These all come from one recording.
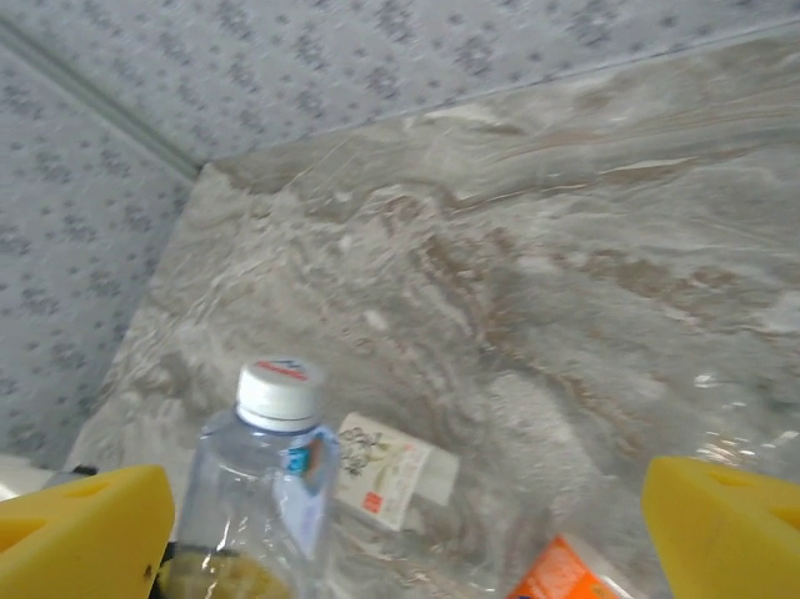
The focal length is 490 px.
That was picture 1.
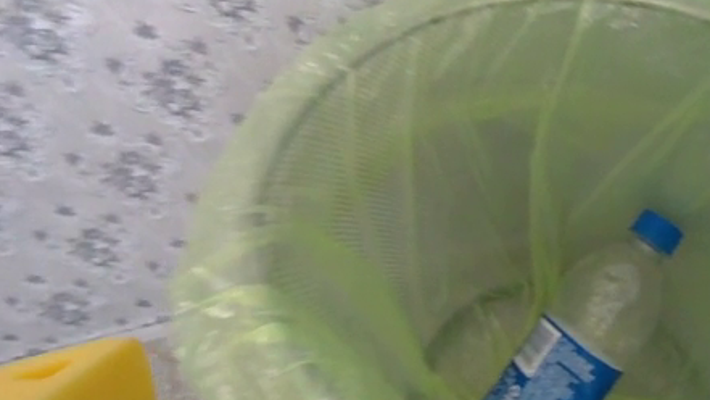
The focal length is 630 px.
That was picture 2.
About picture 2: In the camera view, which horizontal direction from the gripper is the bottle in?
Right
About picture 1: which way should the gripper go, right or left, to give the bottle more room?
Right
